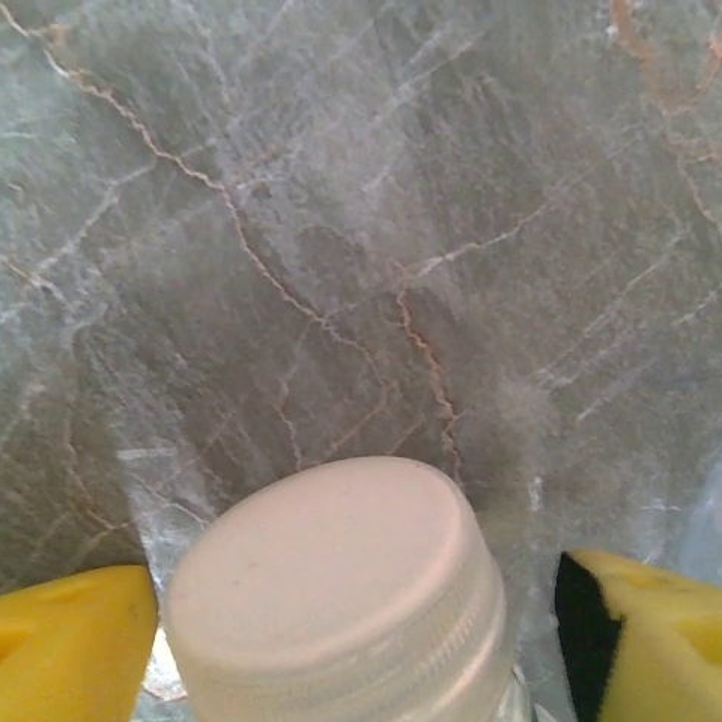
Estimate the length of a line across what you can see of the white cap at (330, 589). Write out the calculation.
Physical size ≈ 4.8 cm
Endpoints: (169, 589), (501, 589)
Size in pixels = 501 - 169 = 332 px
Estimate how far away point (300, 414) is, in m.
0.088
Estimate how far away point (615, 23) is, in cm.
7.9
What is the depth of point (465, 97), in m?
0.078
